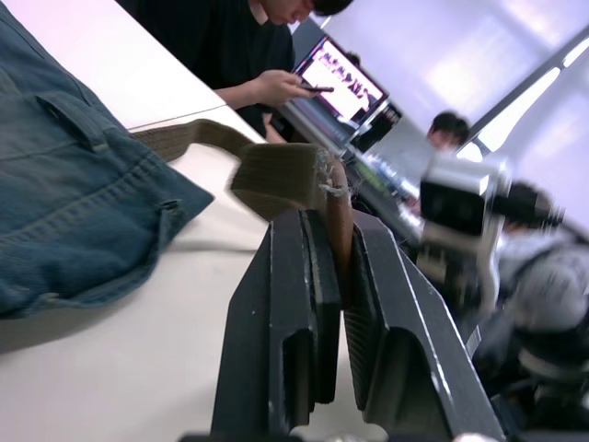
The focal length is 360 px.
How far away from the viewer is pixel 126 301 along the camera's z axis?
199 millimetres

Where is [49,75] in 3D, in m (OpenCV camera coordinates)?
(-0.191, -0.113, 0.278)

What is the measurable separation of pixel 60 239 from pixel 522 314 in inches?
12.67

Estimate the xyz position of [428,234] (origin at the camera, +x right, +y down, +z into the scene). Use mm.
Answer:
(89, 9, 243)

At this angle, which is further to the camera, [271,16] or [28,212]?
[271,16]

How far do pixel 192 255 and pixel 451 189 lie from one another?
178mm

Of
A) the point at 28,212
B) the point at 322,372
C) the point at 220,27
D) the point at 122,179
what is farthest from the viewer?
the point at 220,27

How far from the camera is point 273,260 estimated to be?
67 mm

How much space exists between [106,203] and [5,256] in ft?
0.236

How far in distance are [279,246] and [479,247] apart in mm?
195

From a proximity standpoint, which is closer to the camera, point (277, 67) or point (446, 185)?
point (446, 185)

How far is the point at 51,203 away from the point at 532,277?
0.323m

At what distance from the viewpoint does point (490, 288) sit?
230 millimetres

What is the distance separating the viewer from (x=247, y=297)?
0.064 m

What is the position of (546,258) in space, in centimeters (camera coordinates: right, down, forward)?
(18.7, 2.8, 26.7)

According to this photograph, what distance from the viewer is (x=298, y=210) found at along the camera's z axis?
8.0 cm

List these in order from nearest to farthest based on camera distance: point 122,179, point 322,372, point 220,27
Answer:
1. point 322,372
2. point 122,179
3. point 220,27

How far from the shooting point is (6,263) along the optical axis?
0.155m

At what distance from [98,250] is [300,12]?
89.6cm

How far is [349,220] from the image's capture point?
0.073 meters

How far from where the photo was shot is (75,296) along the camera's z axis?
0.558 feet

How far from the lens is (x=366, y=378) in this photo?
0.065 m

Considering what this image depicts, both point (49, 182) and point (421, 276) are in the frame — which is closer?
point (421, 276)
